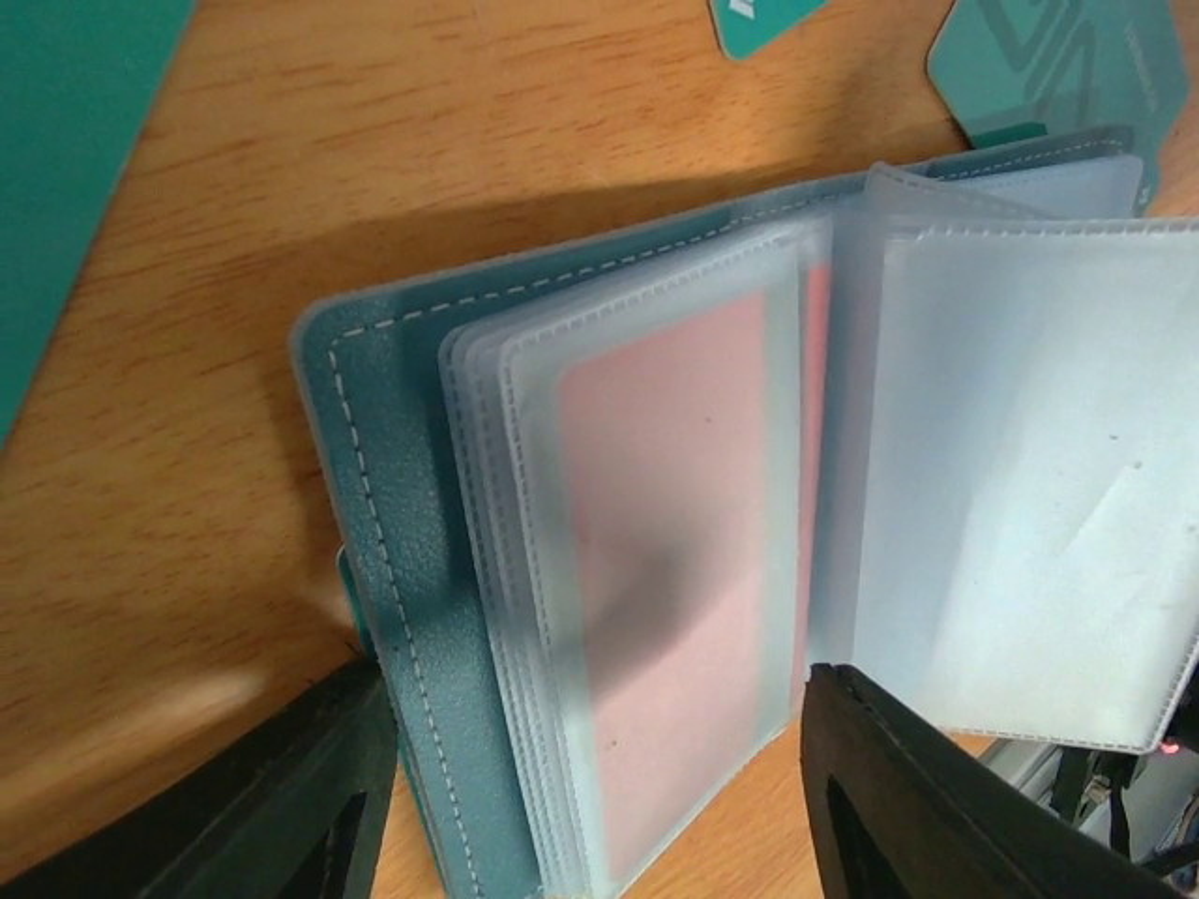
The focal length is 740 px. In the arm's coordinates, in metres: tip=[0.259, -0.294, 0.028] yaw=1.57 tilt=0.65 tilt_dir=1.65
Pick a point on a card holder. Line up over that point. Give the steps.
Card holder: at (364, 347)
Where the gripper would land: (569, 676)
Offset right in the picture ≈ -0.020 m
Offset up in the picture ≈ 0.049 m
Picture right, in the arm's axes = (cos(yaw), sin(yaw)) = (cos(1.57), sin(1.57)) = (0.001, 1.000)
Picture up, in the arm's axes = (-sin(yaw), cos(yaw)) = (-1.000, 0.001)
Move = offset right × picture right + offset up × picture up = -0.020 × (0.001, 1.000) + 0.049 × (-1.000, 0.001) = (-0.049, -0.020) m
New position = tip + move = (0.259, -0.294) + (-0.049, -0.020) = (0.210, -0.314) m
Distance to move = √((-0.049)² + (-0.020)²) = 0.053 m
Already lined up (within 0.02 m)? 0.053 ≥ 0.02, so no
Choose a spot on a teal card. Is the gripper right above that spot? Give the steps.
Teal card: at (1018, 66)
Where the gripper would land: (569, 676)
Offset right in the picture ≈ 0.101 m
Offset up in the picture ≈ 0.080 m
Picture right, in the arm's axes = (cos(yaw), sin(yaw)) = (cos(1.57), sin(1.57)) = (0.001, 1.000)
Picture up, in the arm's axes = (-sin(yaw), cos(yaw)) = (-1.000, 0.001)
Move = offset right × picture right + offset up × picture up = 0.101 × (0.001, 1.000) + 0.080 × (-1.000, 0.001) = (-0.080, 0.101) m
New position = tip + move = (0.259, -0.294) + (-0.080, 0.101) = (0.179, -0.193) m
Distance to move = √((-0.080)² + 0.101²) = 0.129 m
Lined up (within 0.02 m)? 0.129 ≥ 0.02, so no
